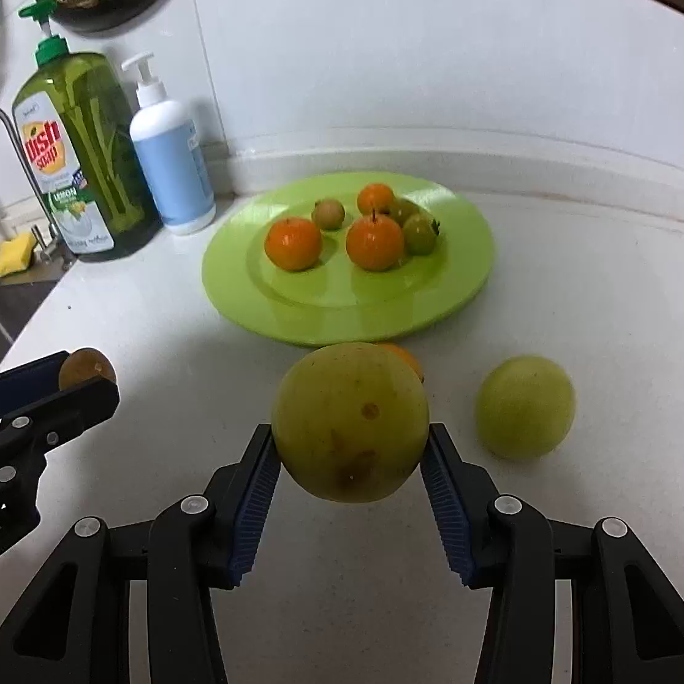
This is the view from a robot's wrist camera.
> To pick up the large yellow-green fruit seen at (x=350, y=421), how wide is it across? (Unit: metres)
It measures about 0.045 metres.
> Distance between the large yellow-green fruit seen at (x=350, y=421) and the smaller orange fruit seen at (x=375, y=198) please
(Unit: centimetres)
24.3 centimetres
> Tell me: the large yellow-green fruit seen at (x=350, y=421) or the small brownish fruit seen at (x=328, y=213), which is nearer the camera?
It looks like the large yellow-green fruit is nearer.
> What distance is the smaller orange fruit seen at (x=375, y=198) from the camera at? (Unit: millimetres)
297 millimetres, roughly.
